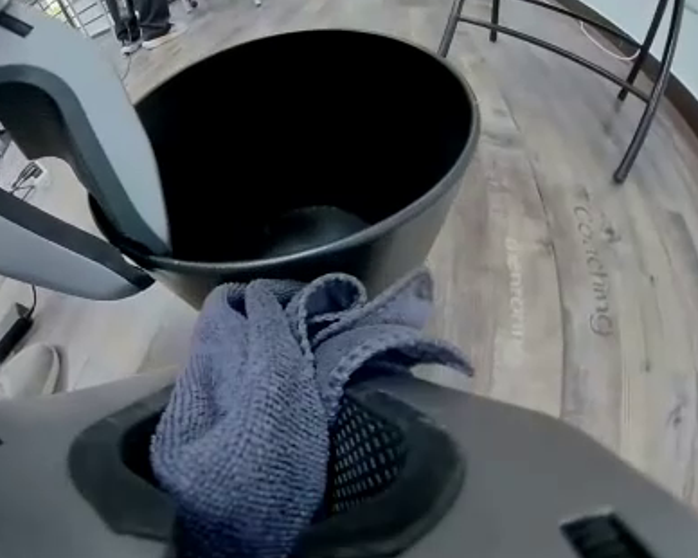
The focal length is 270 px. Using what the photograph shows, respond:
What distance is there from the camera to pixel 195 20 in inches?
41.75

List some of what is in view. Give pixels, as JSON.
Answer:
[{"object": "cloth", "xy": [268, 357]}]

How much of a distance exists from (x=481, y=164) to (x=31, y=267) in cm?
54.6

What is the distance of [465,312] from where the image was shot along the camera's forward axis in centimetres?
34.2

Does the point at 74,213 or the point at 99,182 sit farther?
the point at 74,213

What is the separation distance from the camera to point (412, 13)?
2.721 ft

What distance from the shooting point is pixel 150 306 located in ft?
1.068

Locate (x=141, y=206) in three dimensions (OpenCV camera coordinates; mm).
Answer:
(-67, -22, 69)

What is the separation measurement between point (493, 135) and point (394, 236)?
0.521 metres

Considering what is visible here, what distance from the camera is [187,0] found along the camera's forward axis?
121.3 cm

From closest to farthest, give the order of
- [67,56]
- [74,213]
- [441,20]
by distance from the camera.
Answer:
[67,56] < [74,213] < [441,20]

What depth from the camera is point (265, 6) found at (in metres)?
1.025

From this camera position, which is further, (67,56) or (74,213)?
(74,213)

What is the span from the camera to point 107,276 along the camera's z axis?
6.3cm

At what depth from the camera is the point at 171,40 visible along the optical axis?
0.931 metres

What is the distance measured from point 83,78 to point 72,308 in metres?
0.472

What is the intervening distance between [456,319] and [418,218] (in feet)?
0.865

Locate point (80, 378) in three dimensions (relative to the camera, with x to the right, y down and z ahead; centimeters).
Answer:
(-37.1, 17.2, 27.1)
